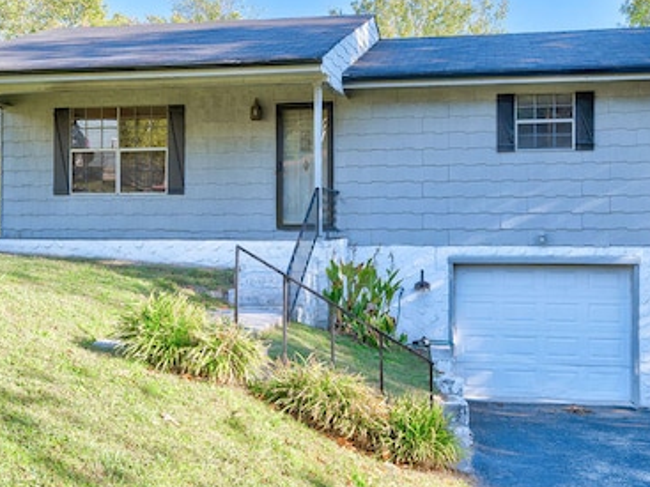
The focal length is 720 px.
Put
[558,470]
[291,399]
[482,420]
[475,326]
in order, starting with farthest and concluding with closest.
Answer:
1. [475,326]
2. [482,420]
3. [558,470]
4. [291,399]

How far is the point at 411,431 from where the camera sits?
5637 millimetres

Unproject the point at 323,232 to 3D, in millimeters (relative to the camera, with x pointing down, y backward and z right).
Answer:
(-161, -10448, -25)

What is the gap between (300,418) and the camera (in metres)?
5.44

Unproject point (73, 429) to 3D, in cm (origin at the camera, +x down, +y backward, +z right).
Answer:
(101, -396, -137)

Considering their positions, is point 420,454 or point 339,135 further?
point 339,135

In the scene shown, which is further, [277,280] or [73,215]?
[73,215]

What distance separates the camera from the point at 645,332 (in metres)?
10.4

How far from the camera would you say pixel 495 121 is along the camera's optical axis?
34.6ft

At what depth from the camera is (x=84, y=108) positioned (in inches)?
461

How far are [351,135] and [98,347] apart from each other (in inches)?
249

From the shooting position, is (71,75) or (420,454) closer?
(420,454)

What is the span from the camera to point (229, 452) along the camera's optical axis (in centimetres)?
442

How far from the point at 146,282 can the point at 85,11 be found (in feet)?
69.4

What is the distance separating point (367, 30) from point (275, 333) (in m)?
7.06

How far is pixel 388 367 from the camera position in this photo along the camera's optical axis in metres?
8.42

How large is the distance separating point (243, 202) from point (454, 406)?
17.6 ft

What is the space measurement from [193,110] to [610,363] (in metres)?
7.41

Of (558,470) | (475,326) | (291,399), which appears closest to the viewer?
(291,399)

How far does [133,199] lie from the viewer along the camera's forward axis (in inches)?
455

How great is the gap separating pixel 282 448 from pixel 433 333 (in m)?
6.33

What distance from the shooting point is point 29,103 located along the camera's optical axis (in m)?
11.8

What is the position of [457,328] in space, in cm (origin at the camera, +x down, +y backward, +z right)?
(128, -1093, 202)
